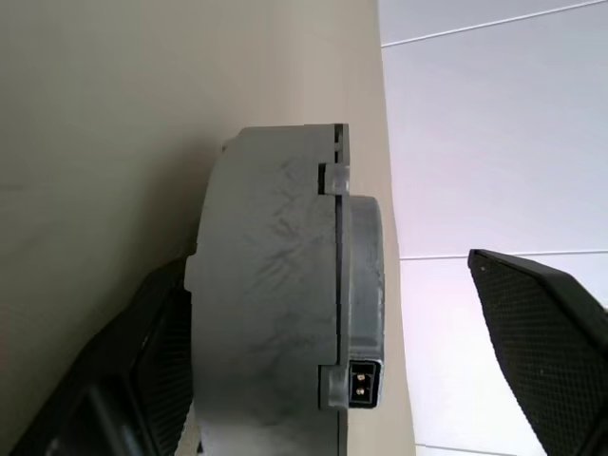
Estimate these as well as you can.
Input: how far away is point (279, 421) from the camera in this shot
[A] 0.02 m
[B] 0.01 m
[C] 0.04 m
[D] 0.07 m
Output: D
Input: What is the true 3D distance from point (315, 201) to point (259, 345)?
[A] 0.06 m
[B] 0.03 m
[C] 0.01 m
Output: B
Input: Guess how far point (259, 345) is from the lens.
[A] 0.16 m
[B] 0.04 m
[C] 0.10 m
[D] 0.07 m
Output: D
